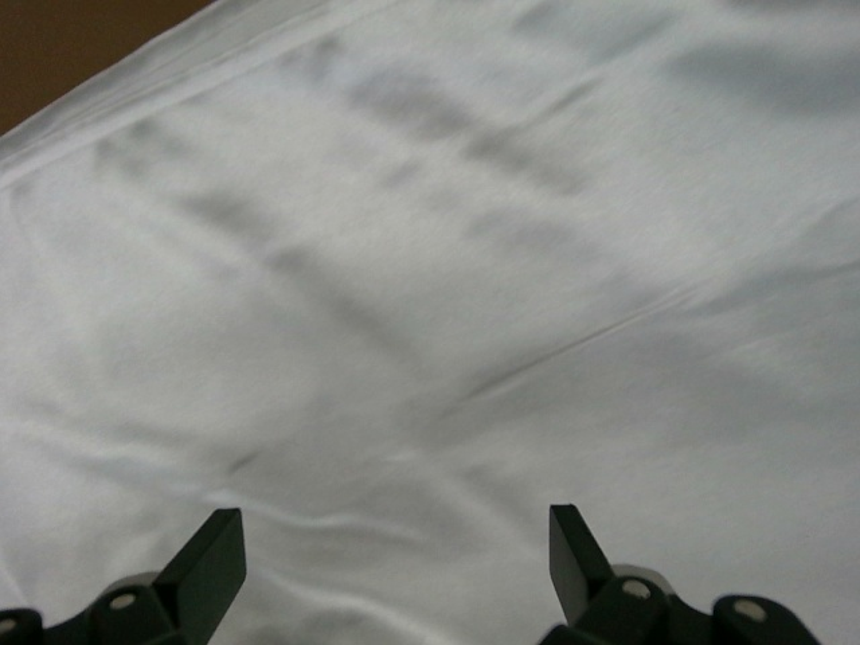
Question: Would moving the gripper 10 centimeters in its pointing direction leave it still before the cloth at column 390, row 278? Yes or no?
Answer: No.

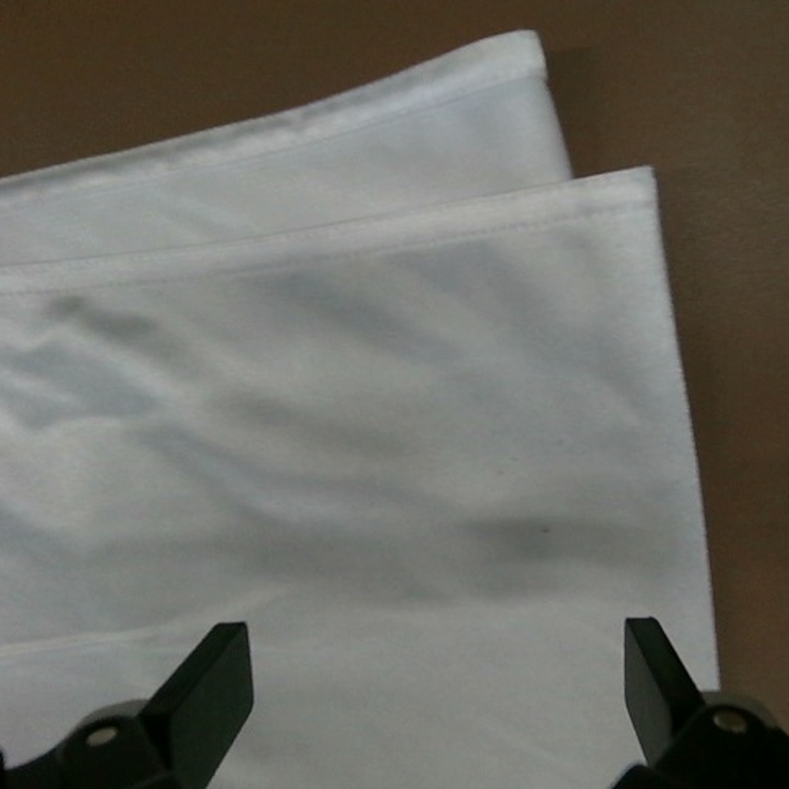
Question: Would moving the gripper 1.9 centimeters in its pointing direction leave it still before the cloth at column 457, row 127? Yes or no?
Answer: Yes.

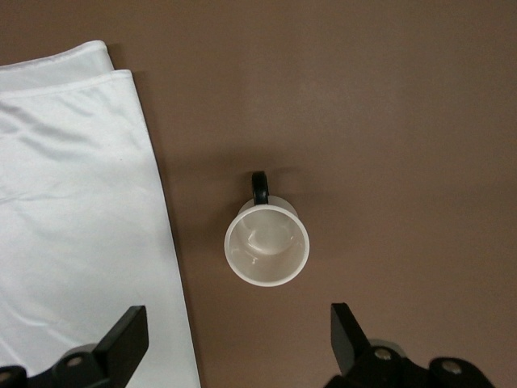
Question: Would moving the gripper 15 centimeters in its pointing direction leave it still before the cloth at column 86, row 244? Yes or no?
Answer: Yes.

